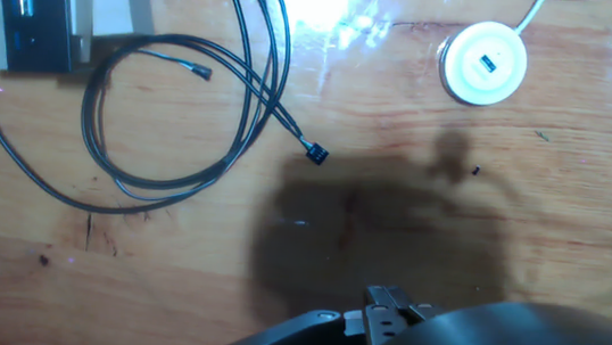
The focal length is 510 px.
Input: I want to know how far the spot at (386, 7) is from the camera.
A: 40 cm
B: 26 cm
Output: A
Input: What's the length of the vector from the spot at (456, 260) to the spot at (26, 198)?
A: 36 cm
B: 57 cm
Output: A
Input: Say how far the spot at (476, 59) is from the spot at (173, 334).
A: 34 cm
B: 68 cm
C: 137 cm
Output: A
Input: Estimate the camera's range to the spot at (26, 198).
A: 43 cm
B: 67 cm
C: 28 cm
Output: A
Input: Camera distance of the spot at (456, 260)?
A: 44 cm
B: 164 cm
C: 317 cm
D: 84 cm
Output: A
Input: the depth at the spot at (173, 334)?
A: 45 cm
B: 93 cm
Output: A
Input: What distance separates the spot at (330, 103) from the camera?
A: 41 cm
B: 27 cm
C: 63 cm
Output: A
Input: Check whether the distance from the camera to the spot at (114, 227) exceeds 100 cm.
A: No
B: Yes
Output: A
